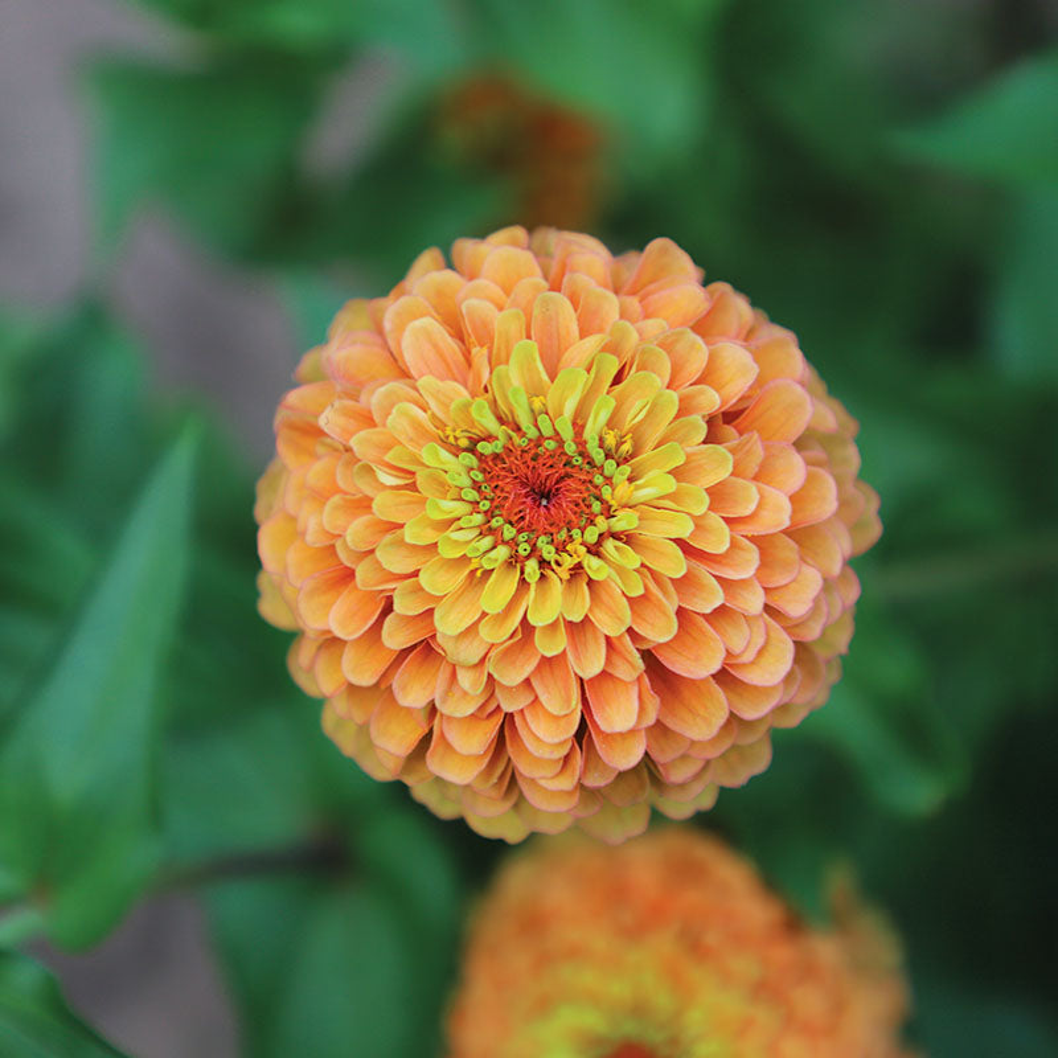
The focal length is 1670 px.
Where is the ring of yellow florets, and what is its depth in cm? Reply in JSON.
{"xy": [533, 489], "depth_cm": 19.7}
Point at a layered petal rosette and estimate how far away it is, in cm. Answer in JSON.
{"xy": [564, 534], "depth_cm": 19.6}
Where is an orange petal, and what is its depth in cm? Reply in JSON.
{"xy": [553, 328], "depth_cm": 19.4}
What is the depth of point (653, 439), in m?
0.193
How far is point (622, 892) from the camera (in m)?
0.275
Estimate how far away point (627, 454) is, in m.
0.197
